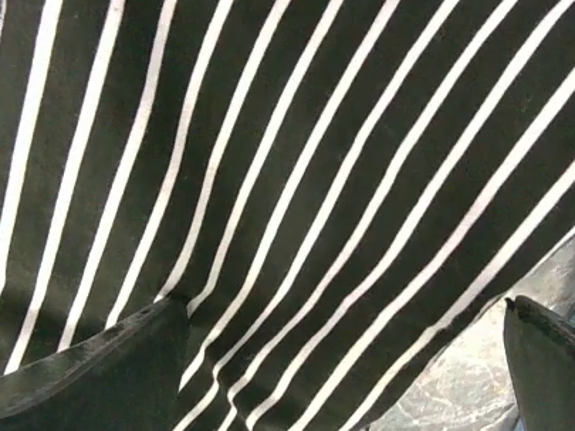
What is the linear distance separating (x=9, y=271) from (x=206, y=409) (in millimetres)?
66

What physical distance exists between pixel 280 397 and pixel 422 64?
100mm

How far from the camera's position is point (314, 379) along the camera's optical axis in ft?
0.51

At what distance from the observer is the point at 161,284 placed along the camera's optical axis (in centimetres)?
15.4

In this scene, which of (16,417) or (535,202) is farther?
(535,202)

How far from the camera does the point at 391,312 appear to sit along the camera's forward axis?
0.477 ft

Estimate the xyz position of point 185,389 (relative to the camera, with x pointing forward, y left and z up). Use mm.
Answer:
(165, 30, -52)

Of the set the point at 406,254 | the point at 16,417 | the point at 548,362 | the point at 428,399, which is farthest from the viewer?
the point at 428,399

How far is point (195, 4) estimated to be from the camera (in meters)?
0.12

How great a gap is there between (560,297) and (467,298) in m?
0.04

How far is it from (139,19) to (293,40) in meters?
0.03

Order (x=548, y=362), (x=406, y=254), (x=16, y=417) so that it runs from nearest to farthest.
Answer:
(x=16, y=417), (x=548, y=362), (x=406, y=254)

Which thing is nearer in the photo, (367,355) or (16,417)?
(16,417)

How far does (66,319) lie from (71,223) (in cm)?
3.1

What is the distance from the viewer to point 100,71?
0.431 ft

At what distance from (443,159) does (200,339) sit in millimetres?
85

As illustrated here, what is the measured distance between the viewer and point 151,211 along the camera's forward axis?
0.14m

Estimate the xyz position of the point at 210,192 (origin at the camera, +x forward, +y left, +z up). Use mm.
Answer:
(142, 19, 6)

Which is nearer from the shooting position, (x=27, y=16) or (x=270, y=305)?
(x=27, y=16)

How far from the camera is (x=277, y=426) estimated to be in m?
0.16

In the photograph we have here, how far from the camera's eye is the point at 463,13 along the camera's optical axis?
11.5cm

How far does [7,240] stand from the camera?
15.0 cm

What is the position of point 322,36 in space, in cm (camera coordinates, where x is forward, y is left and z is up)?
(12.4, -0.8, 3.9)
